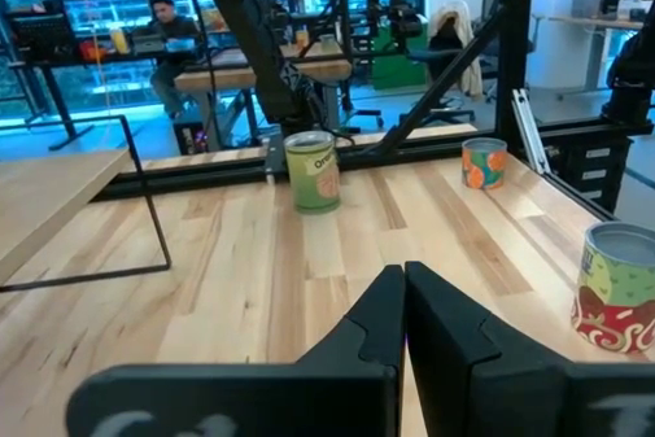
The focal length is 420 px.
how big is the can near [310, 145] lengthwise
In centimeters, please. Digits only.
Answer:
11.5
Width of the can near [310, 145] greater than 10 cm?
Answer:
No
Work out how far the can near [310, 145] is from the camera's viewpoint. In centimeters, please. Digits only.
Answer:
56.5
